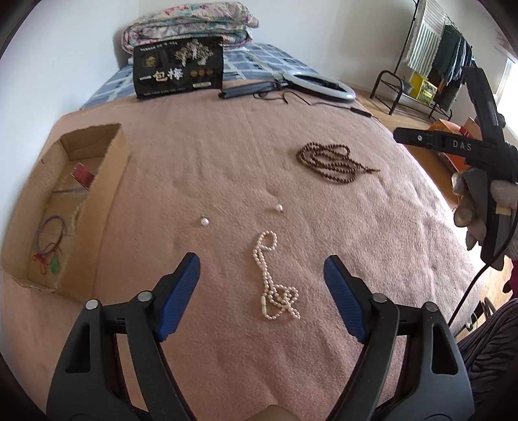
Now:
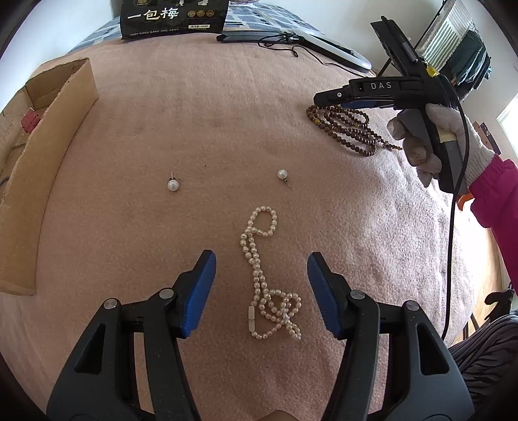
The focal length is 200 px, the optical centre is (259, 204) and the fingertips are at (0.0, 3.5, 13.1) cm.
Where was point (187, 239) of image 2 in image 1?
[218, 256]
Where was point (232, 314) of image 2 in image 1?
[249, 303]
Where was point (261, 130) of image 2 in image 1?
[261, 176]
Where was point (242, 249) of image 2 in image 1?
[254, 259]
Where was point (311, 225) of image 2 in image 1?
[302, 241]
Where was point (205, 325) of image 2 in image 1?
[232, 311]
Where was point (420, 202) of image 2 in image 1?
[401, 211]
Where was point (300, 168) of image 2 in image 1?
[292, 201]
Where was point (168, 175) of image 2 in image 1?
[199, 215]
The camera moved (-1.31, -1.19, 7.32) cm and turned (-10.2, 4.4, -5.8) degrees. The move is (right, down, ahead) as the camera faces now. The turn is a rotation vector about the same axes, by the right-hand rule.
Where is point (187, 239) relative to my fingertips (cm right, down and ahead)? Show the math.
In image 1: (218, 256)
Lens distortion: small
Without the rotation = (218, 256) rotated by (10.2, -4.4, 5.8) degrees = (200, 215)
Parallax in y = 215 − 239 = -24 px
Pixels from centre = 215 − 204 = 11 px
Depth = (focal length × move down − pixels from centre × move ahead) / parallax = (200 × (-1.19) − 11 × 7.32) / (-24) = (-238 − 80.52) / (-24) = -318.52 / (-24) = 13.3 cm
Right of the camera ≈ -5.0 cm
Down from the camera ≈ 2.5 cm
Offset = (right, down, depth) − fingertips = (-5.0, 2.5, 13.3) − (0.0, 3.5, 13.1) = (-5.0, -1.0, 0.2) cm
Would the fingertips close on that exact spot? maybe
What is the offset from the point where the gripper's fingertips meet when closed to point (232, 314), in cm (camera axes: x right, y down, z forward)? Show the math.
In image 1: (249, 303)
Lens distortion: noticeable, but triangulation still works here
Without the rotation = (249, 303) rotated by (10.2, -4.4, 5.8) degrees = (227, 260)
Parallax in y = 260 − 314 = -54 px
Pixels from centre = 260 − 204 = 56 px
Depth = (focal length × move down − pixels from centre × move ahead) / parallax = (200 × (-1.19) − 56 × 7.32) / (-54) = (-238 − 409.92) / (-54) = -647.92 / (-54) = 12.0 cm
Right of the camera ≈ -1.8 cm
Down from the camera ≈ 7.5 cm
Offset = (right, down, depth) − fingertips = (-1.8, 7.5, 12.0) − (0.0, 3.5, 13.1) = (-1.8, 4.0, -1.1) cm
Would the fingertips close on that exact spot? no
